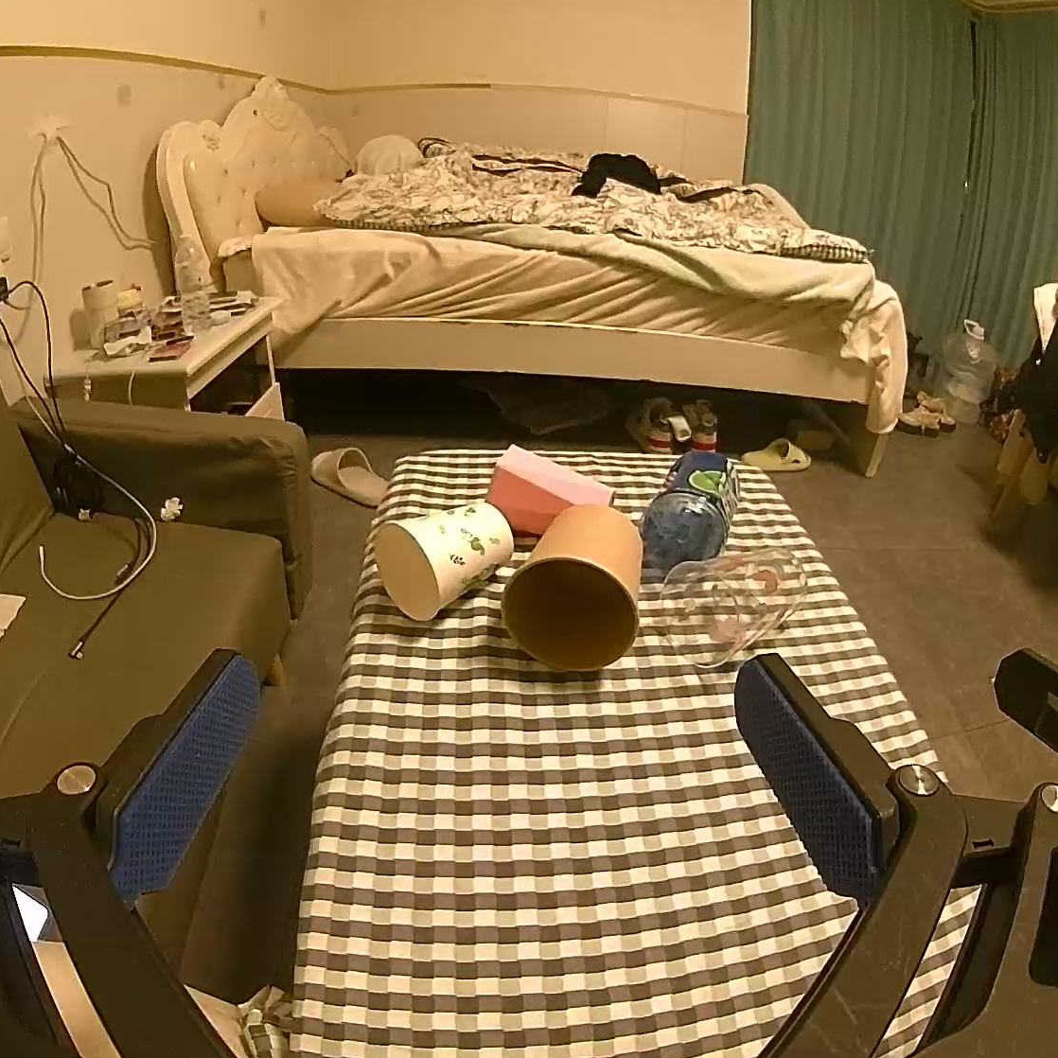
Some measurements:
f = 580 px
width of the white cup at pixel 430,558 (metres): 0.058
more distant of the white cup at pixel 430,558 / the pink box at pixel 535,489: pink box
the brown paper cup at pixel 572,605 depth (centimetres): 38.2
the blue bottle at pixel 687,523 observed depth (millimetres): 428
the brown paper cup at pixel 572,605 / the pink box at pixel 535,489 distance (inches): 4.3
